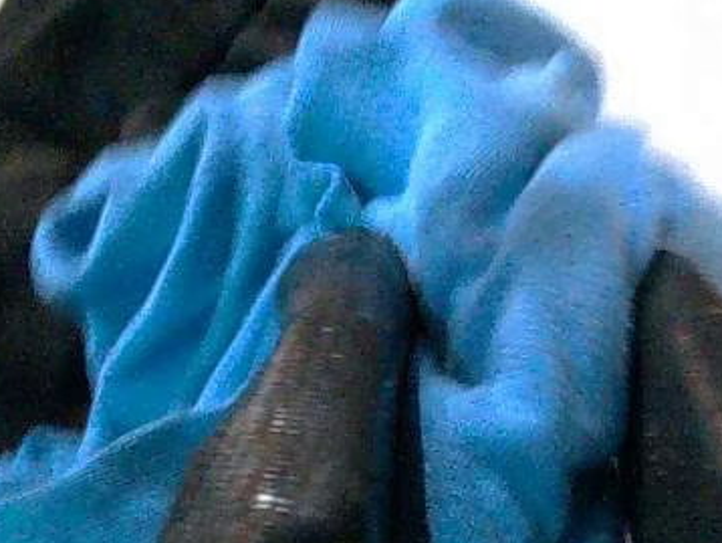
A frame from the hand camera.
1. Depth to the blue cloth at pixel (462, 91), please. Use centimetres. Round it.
10 cm
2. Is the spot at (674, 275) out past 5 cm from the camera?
yes
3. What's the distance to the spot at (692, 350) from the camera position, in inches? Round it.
3 in
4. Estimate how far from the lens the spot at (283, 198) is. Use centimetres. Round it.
12 cm
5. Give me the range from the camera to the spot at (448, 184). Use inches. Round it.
4 in
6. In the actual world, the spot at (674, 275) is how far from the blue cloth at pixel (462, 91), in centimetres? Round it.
4 cm
